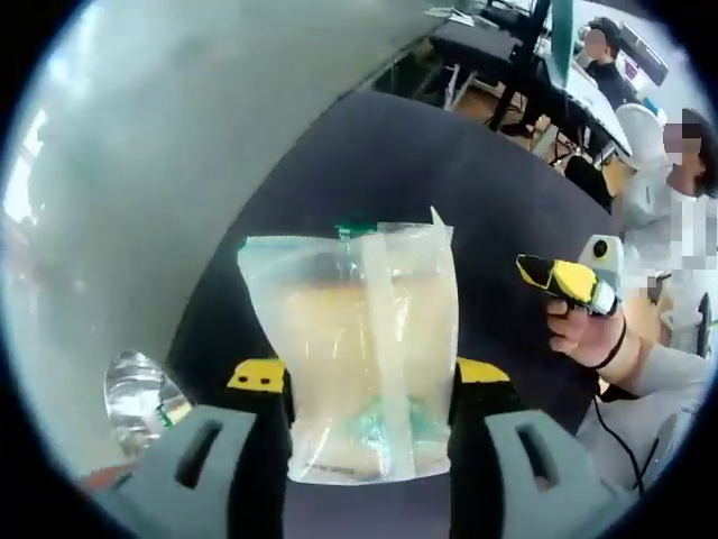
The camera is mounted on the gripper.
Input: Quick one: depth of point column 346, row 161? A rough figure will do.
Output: about 36 centimeters
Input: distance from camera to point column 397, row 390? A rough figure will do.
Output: about 8 centimeters
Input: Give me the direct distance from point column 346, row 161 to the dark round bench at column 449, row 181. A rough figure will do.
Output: about 16 centimeters
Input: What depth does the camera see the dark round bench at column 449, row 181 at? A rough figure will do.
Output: about 33 centimeters
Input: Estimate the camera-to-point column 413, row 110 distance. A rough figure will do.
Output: about 39 centimeters
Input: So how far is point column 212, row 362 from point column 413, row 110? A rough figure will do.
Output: about 56 centimeters
